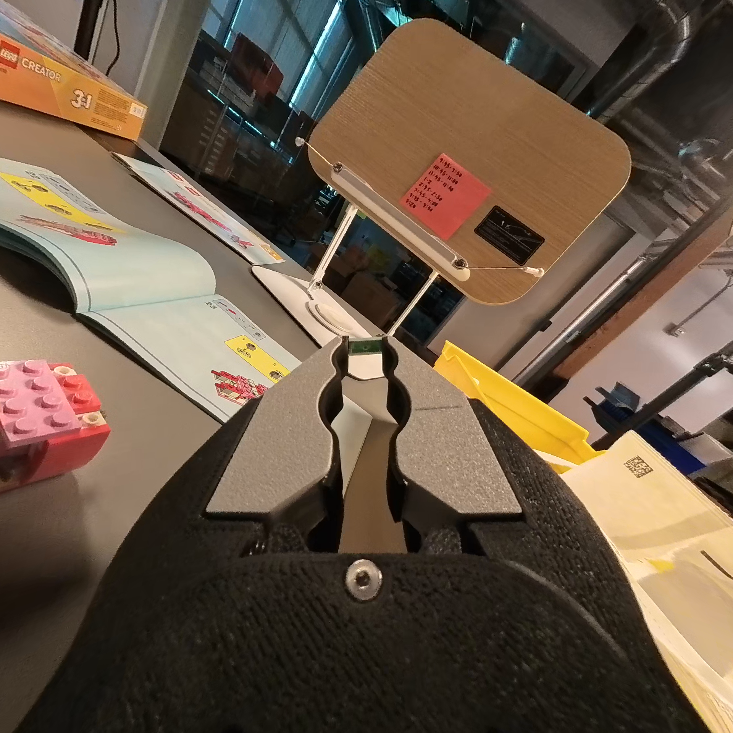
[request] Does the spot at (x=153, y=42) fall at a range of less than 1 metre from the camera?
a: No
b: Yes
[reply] a
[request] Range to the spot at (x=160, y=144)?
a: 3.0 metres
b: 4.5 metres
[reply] a
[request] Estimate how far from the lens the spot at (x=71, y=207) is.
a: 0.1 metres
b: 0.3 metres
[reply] b
